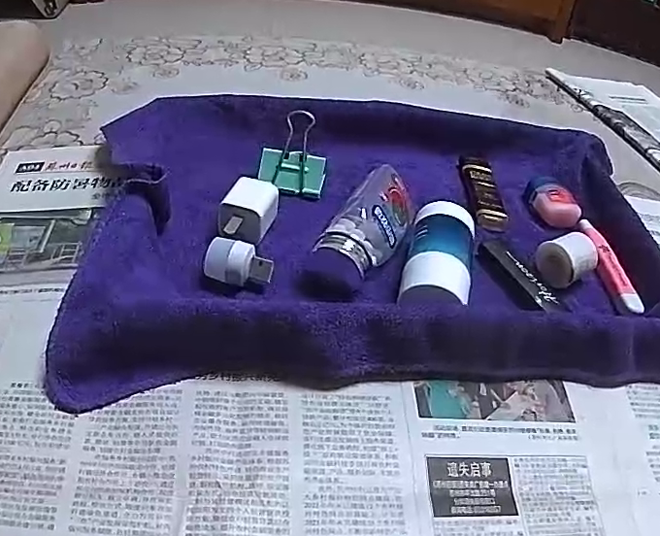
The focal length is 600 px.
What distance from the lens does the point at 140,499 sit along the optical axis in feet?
0.736

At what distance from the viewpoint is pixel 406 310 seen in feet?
0.900

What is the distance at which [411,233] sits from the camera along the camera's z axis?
1.203 ft

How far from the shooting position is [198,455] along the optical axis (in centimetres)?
24.2

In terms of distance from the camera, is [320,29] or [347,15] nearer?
[320,29]

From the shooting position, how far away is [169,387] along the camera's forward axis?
0.875 ft

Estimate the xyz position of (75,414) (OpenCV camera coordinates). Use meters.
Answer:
(-0.117, 0.064, 0.250)

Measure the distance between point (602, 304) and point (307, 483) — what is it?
0.226m

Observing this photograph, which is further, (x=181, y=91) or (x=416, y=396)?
(x=181, y=91)

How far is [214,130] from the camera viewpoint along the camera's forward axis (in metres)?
0.406

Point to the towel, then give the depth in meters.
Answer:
[378, 326], 0.272 meters

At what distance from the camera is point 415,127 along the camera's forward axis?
1.423 feet

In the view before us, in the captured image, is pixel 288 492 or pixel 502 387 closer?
pixel 288 492

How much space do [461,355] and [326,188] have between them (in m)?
0.157

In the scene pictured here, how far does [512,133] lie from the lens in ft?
1.454

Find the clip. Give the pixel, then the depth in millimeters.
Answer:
(296, 166), 380 millimeters

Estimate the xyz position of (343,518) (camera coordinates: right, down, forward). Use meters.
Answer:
(0.007, 0.102, 0.231)

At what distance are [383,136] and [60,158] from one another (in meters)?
0.234

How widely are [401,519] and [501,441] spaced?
0.068 m
